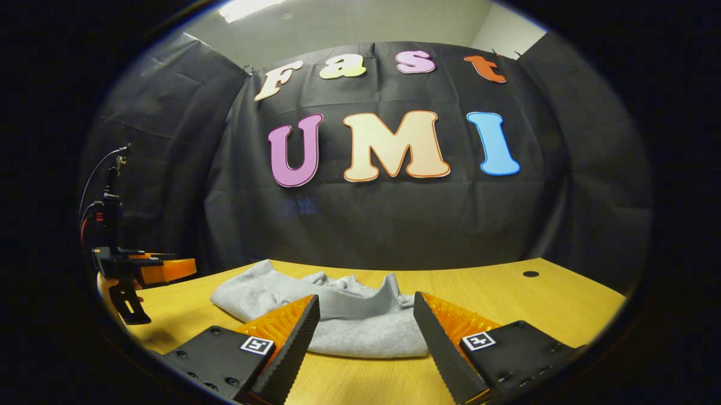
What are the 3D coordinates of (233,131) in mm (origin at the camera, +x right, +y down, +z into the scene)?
(-657, -421, 775)

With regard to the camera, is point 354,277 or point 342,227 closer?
point 354,277

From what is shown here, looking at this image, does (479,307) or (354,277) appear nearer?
(479,307)

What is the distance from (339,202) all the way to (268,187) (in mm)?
336

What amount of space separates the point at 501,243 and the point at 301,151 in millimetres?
864

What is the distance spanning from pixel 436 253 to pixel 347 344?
48.9cm

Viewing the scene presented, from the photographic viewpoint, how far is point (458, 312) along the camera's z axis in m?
0.095

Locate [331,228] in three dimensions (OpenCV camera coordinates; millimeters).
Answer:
(-104, 105, 694)

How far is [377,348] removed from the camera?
0.198m

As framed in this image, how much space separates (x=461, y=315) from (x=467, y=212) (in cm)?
57.6

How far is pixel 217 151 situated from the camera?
778 mm

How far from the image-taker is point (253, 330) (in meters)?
0.076

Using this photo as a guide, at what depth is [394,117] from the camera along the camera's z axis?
25.67 inches

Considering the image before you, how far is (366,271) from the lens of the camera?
654mm

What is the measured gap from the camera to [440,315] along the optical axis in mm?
97

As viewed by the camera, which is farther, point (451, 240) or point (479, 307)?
point (451, 240)

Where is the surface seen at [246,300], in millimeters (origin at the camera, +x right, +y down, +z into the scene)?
(-249, 234, 310)

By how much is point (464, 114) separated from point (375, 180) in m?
0.467

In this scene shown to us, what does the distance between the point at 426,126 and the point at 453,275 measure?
1.942 ft

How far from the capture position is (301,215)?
28.45 inches

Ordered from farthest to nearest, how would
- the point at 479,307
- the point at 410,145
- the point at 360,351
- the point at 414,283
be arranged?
the point at 410,145, the point at 414,283, the point at 479,307, the point at 360,351

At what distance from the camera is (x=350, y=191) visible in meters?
0.675

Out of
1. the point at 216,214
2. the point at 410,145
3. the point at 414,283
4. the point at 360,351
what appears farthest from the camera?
the point at 216,214
